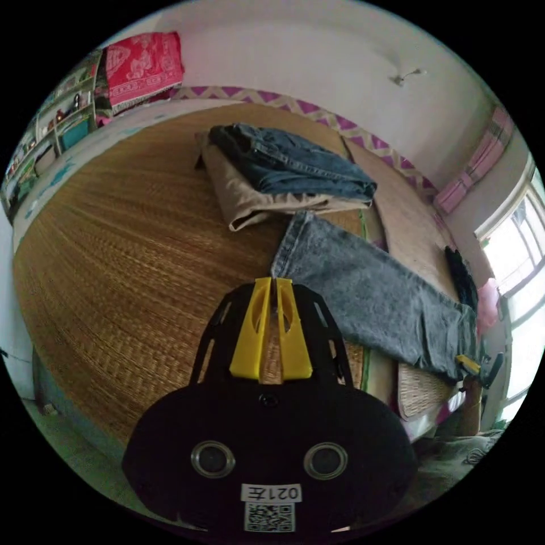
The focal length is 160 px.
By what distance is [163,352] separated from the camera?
14.4cm

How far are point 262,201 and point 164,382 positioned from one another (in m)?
0.264

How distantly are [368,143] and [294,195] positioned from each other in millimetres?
1766

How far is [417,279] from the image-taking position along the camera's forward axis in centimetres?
34.3

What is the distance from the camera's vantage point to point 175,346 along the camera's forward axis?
152 millimetres

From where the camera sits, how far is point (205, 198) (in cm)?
26.0

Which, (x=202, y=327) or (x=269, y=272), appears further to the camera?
(x=269, y=272)

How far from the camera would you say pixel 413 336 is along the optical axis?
257 millimetres

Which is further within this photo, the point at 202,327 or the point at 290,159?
the point at 290,159

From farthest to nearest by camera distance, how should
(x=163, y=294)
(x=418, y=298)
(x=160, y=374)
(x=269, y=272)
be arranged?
(x=418, y=298) → (x=269, y=272) → (x=163, y=294) → (x=160, y=374)

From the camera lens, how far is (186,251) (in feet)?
0.677

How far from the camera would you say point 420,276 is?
0.380 metres

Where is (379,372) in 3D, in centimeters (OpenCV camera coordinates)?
(18.6, 17.3, 22.5)

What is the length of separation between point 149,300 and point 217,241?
12.6 cm

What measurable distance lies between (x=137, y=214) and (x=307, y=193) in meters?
0.318

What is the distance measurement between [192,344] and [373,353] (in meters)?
0.286

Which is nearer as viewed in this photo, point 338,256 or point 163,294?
point 163,294

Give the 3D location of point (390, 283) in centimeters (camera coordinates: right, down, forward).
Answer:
(24.6, 1.4, 29.5)

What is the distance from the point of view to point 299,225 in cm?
26.6

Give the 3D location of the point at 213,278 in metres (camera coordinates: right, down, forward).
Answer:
(-0.082, 0.003, 0.202)

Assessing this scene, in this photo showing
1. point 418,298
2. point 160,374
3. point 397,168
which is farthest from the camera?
point 397,168

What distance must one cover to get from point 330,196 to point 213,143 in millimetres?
281

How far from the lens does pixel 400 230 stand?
1.530 ft
